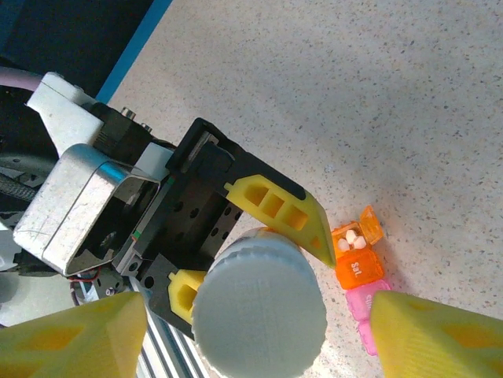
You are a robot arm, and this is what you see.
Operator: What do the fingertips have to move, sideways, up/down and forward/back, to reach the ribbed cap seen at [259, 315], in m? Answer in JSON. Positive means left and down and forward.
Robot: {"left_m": -0.001, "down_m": 0.001, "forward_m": -0.003}
